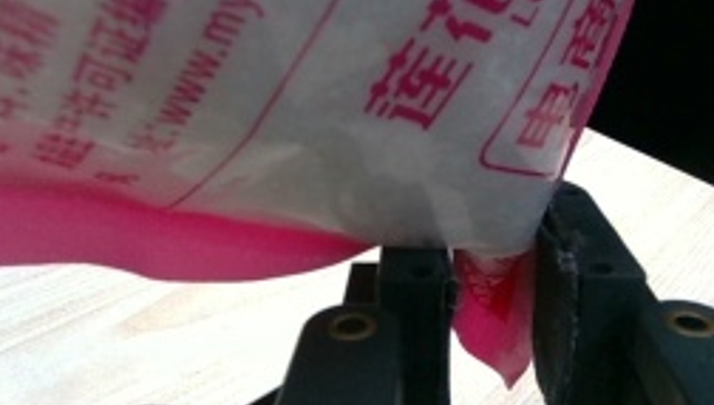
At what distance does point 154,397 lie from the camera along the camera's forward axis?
166 millimetres

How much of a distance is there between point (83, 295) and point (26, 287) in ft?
0.05

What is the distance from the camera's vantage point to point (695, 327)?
68mm

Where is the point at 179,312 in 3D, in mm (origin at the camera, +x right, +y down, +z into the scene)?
(-52, 33, 193)

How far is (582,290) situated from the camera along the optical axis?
2.84 inches

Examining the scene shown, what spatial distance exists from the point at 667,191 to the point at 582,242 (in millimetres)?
237

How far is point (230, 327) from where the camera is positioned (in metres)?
0.19

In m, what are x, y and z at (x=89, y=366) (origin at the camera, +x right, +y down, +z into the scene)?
(-0.070, 0.043, 0.173)

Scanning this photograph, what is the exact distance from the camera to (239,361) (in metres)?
0.18

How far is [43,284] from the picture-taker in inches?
7.75

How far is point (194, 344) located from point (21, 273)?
0.06 m

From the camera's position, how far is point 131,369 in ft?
0.57

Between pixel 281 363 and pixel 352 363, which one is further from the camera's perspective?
pixel 281 363

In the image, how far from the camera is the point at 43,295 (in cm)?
19.3

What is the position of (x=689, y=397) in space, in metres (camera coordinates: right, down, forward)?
(0.032, 0.019, 0.056)

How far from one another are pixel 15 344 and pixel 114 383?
3.1 cm

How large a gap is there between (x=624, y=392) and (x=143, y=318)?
14.9cm

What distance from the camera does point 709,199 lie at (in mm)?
283

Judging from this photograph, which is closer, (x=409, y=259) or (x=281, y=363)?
(x=409, y=259)

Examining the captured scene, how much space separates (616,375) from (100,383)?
13.8 centimetres

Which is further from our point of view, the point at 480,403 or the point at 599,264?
the point at 480,403
